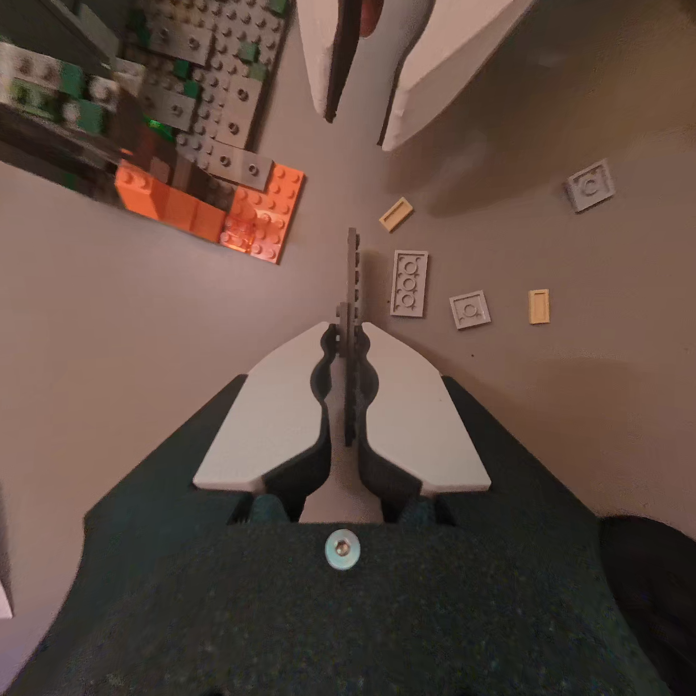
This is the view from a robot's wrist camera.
distance camera the long dark-grey plate at (352, 271)
Reply in plain English. Answer: The estimated depth of the long dark-grey plate at (352, 271) from the camera is 0.136 m.
How far does the point at (190, 151) lie from the point of view of this shot? Reply in plain English. Answer: By my estimate, the point at (190, 151) is 0.155 m from the camera.
Along the viewing direction, how far away is the point at (610, 282)? Reply in plain English. Answer: Relative to the camera, the point at (610, 282) sits at a depth of 0.138 m.
How far back from the lens is the point at (208, 71)? Reply in plain English. Answer: From the viewpoint of this photo, the point at (208, 71) is 0.150 m away.
